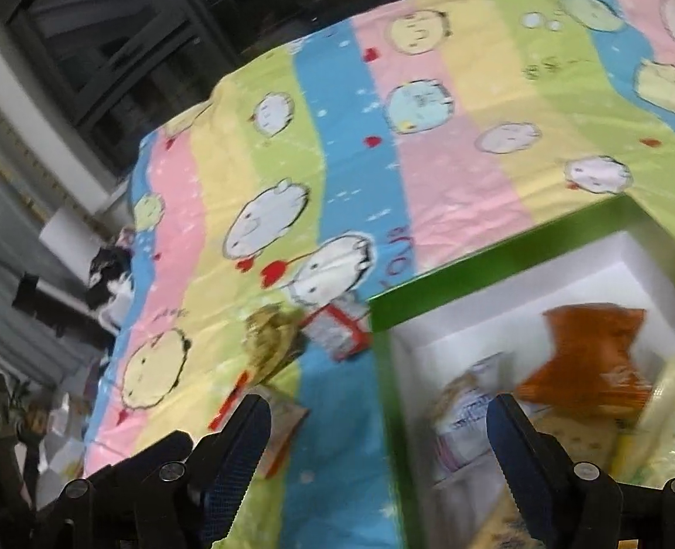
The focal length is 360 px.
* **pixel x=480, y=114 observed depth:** 462 mm
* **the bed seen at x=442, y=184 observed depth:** 394 mm
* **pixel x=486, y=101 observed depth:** 472 mm
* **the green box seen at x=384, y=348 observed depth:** 225 mm
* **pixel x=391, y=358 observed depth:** 227 mm
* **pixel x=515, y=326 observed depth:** 239 mm
